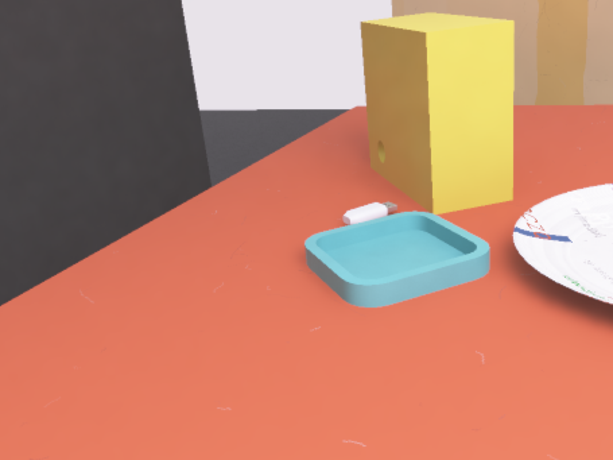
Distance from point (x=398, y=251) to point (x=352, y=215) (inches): 2.8
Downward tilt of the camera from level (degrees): 21
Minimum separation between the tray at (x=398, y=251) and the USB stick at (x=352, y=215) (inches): 1.1
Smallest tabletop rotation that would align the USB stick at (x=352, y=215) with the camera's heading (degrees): 62
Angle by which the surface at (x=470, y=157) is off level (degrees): 90
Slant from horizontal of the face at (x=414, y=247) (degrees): 0
